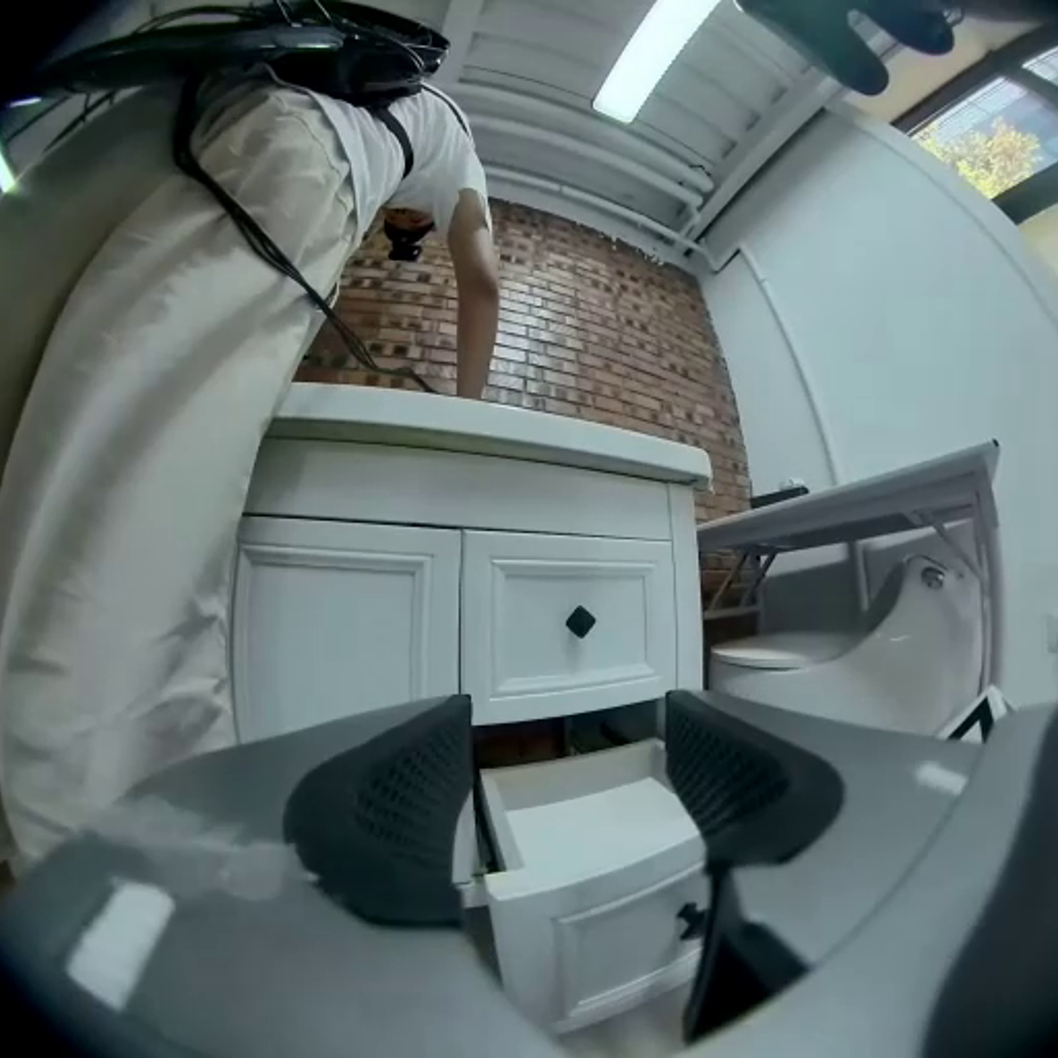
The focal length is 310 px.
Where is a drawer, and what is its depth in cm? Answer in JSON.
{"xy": [525, 666], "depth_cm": 34.0}
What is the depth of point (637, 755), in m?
0.36
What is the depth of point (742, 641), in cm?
74.2
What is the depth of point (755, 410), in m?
1.17
